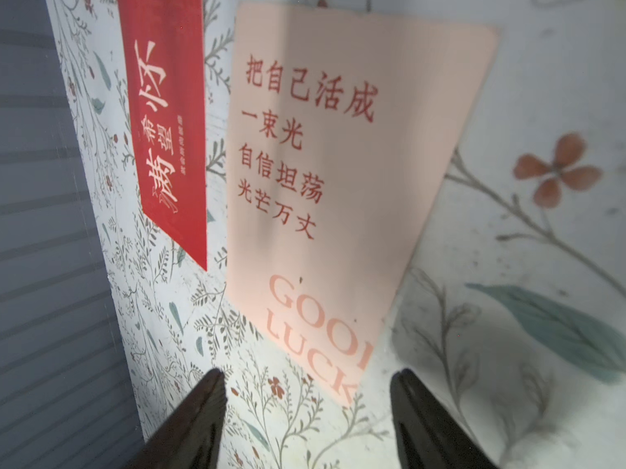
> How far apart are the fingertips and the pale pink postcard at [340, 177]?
67 millimetres, roughly.
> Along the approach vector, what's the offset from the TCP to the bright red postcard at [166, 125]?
About 112 millimetres.
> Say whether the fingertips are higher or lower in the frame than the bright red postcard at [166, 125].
The fingertips are lower in the frame.
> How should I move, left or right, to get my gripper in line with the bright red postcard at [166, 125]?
Going by the photo, left.
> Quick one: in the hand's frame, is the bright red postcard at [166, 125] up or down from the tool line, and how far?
It's 64 millimetres up.
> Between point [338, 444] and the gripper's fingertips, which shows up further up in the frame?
In the frame, the gripper's fingertips appear further up.
